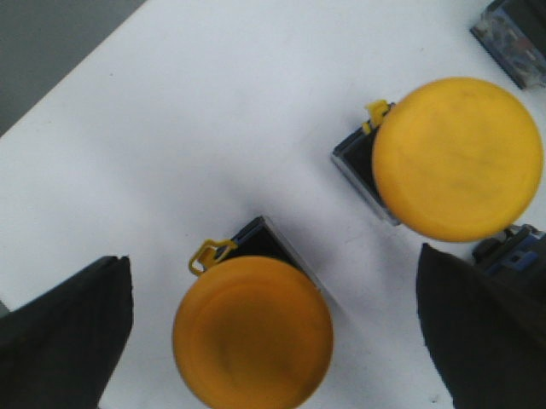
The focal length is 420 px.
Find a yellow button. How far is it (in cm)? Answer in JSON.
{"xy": [457, 158], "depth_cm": 9.4}
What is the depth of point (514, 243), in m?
0.153
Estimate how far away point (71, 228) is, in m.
0.169
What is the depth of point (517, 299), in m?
0.077
